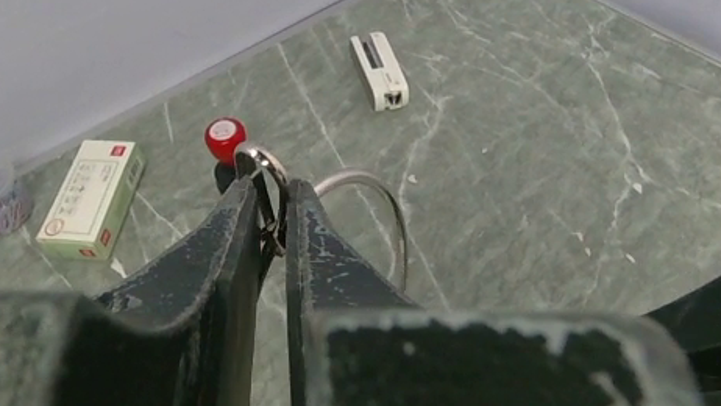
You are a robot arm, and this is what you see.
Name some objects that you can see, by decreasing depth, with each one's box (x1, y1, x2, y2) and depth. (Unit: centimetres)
1. white plastic device: [350, 31, 409, 111]; 61.4 cm
2. white green box: [36, 141, 145, 261]; 52.8 cm

